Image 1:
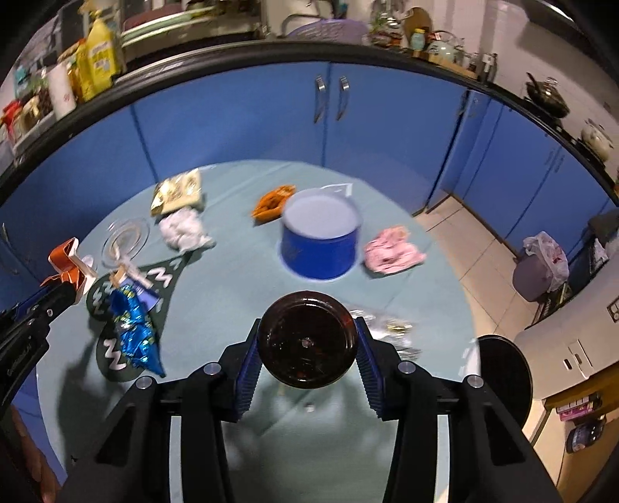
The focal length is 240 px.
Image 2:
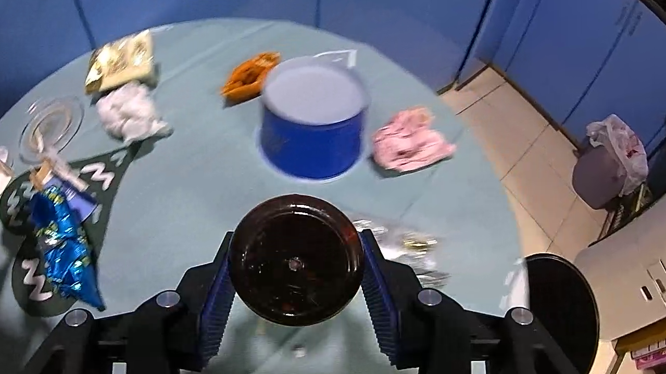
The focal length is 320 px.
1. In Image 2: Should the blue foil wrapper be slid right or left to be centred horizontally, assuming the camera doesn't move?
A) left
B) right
B
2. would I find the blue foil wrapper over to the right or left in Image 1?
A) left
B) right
A
